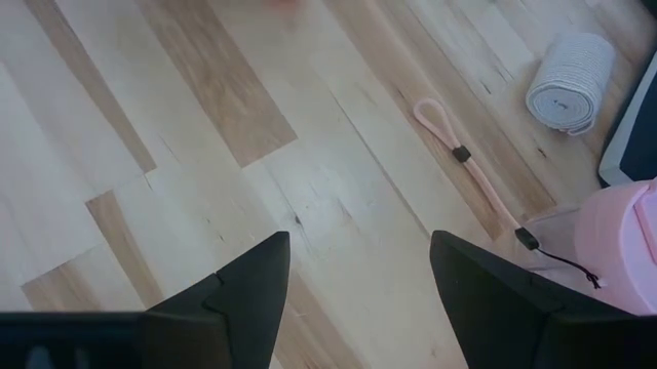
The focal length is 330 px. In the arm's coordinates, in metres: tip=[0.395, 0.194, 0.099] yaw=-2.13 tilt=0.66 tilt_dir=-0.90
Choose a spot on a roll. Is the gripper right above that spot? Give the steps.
Roll: at (571, 80)
Where the gripper would land: (300, 259)
Offset right in the picture: about 0.221 m
Offset up in the picture: about 0.149 m
Picture right, in the arm's axes = (cos(yaw), sin(yaw)) = (cos(-2.13), sin(-2.13)) = (-0.531, -0.848)
Picture up, in the arm's axes = (-sin(yaw), cos(yaw)) = (0.848, -0.531)
Move = offset right * picture right + offset up * picture up = 0.221 * (-0.531, -0.848) + 0.149 * (0.848, -0.531) = (0.009, -0.267) m
New position = tip + move = (0.395, 0.194) + (0.009, -0.267) = (0.404, -0.073) m
Distance to move = sqrt(0.009^2 + (-0.267)^2) = 0.267 m
Lined up (within 0.02 m)? 0.267 >= 0.02, so no
